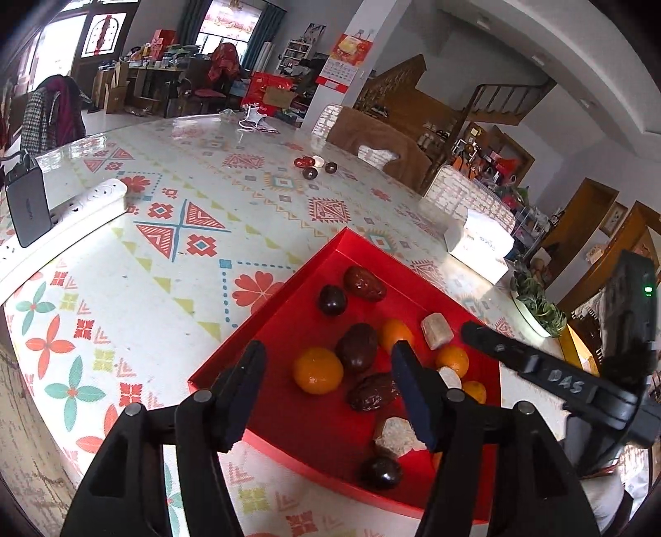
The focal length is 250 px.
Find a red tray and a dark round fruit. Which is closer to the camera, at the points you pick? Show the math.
Red tray: pixel (313, 435), depth ≈ 14.6 cm
Dark round fruit: pixel (331, 302), depth ≈ 21.7 cm
Compare the depths: 14.6 < 21.7
Closer to the camera: red tray
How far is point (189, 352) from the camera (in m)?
0.154
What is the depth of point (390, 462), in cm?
12.8
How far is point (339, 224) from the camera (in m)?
0.363
